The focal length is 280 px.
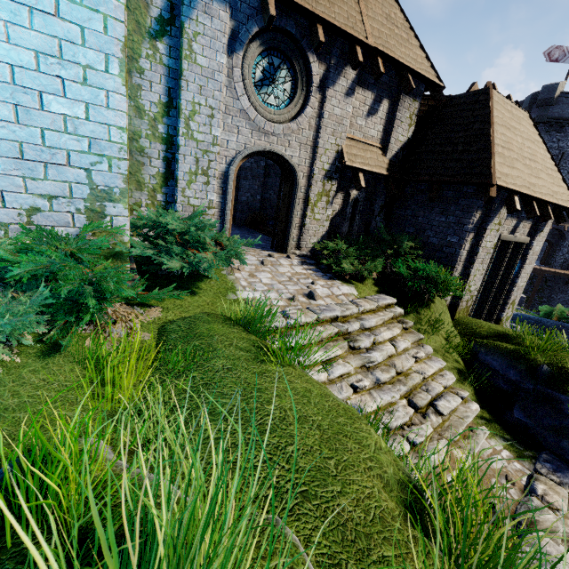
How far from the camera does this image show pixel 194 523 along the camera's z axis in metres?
0.97

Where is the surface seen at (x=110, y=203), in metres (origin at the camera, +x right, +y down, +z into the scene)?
(-2.39, -1.12, 3.91)

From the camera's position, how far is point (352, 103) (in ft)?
27.5

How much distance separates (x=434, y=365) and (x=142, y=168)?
8038 mm

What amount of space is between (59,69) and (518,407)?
9921 mm

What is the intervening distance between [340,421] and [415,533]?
38.7 inches

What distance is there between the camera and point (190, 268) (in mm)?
4574

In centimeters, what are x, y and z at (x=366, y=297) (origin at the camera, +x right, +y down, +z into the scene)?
(211, 33, 730)

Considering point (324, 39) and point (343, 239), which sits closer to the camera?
point (324, 39)

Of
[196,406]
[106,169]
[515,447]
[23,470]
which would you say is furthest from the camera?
[515,447]

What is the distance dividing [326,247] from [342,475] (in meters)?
7.06

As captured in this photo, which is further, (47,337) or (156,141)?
(156,141)

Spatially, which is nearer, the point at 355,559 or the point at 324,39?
the point at 355,559

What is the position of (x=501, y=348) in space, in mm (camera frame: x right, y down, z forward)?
(5674, 1659, 7426)

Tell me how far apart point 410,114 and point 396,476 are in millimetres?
10796

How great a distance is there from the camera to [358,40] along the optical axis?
7441 mm

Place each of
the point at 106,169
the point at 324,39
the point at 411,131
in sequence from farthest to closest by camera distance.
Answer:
the point at 411,131 → the point at 324,39 → the point at 106,169

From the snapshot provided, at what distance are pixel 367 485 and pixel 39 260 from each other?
11.7 ft

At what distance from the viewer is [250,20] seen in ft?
21.2

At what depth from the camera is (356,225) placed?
1012 cm

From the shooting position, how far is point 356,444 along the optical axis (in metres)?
2.47

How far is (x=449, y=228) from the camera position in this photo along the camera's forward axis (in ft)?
29.8

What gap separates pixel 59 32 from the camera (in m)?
3.15
